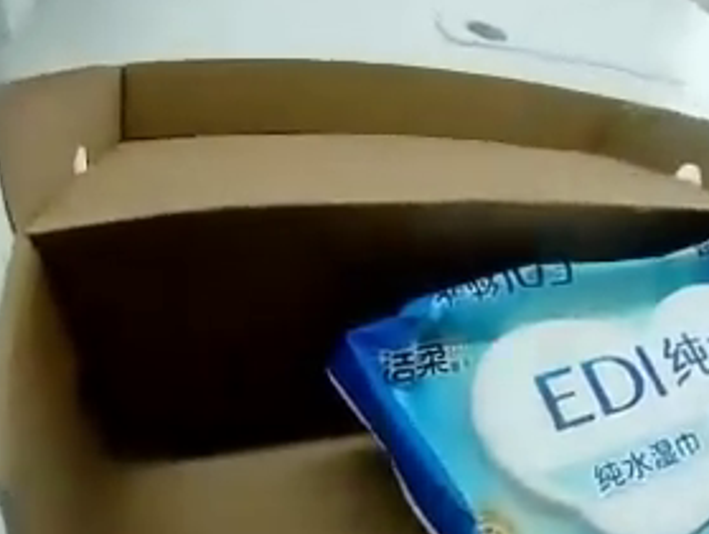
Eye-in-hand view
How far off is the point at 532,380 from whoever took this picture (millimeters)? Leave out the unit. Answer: 134
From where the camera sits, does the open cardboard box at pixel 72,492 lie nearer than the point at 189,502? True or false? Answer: True
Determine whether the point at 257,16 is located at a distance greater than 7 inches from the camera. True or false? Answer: True
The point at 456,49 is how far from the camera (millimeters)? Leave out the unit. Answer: 417
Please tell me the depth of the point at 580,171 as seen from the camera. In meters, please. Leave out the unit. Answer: 0.218
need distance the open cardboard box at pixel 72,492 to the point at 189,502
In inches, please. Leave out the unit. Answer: 2.0
